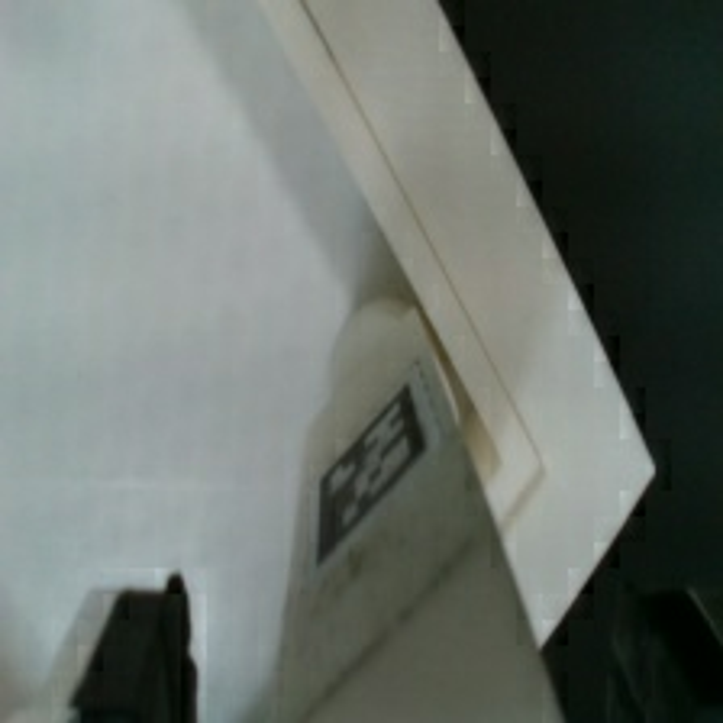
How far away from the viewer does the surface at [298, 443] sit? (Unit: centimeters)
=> About 14.6 centimeters from the camera.
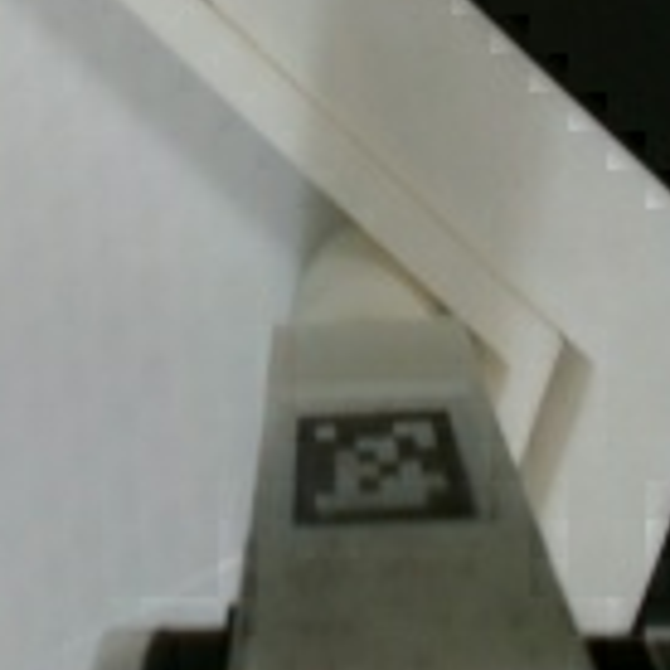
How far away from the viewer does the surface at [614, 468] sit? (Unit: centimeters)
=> About 13.7 centimeters from the camera.
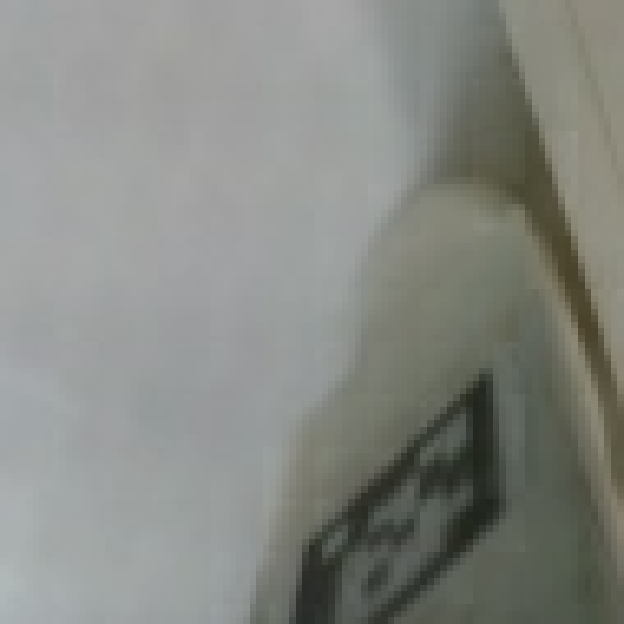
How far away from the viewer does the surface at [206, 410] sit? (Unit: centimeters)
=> About 14.9 centimeters from the camera.
